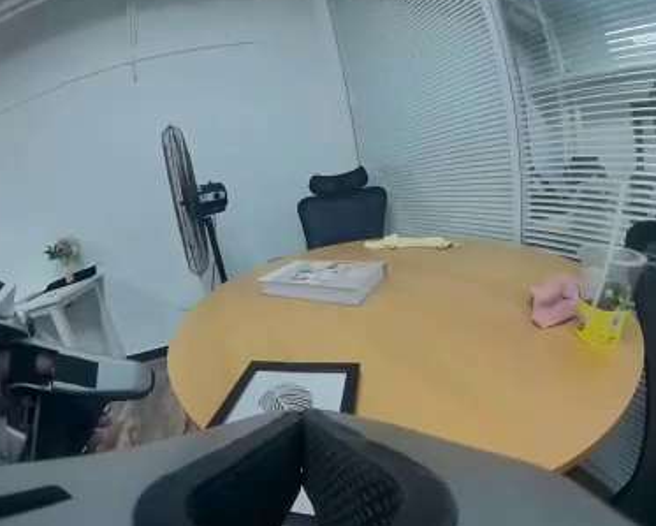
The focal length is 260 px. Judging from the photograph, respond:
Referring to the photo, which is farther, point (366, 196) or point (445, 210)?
point (366, 196)

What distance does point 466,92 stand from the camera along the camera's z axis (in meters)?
0.850

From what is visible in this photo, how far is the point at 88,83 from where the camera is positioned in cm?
121.5

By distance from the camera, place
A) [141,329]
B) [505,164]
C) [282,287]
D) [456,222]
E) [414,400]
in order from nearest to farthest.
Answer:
[414,400] → [282,287] → [505,164] → [456,222] → [141,329]

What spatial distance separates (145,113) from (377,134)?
4.916 ft

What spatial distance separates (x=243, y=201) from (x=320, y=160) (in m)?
0.592

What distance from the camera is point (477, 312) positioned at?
16.45 inches

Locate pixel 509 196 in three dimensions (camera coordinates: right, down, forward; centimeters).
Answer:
(62.6, -23.4, 82.4)

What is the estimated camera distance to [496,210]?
88.6cm

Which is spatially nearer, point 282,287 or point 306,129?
point 282,287

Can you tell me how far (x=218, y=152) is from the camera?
1.606m

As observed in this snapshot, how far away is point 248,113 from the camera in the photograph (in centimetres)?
161.3

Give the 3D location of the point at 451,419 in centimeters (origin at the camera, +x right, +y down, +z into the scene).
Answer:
(12.4, 15.3, 22.8)

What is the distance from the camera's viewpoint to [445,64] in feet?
2.903

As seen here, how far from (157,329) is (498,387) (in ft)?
6.815

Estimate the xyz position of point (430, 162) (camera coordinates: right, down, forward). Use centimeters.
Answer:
(46.3, -45.5, 114.3)

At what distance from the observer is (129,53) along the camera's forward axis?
50.14 inches

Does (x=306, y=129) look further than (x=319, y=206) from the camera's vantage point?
Yes

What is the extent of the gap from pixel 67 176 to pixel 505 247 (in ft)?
7.924

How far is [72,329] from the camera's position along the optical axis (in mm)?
1435

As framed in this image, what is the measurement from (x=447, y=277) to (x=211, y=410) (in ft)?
1.758

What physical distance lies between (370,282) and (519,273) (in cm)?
34.7

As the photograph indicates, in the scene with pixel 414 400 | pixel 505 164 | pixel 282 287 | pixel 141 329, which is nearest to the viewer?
pixel 414 400
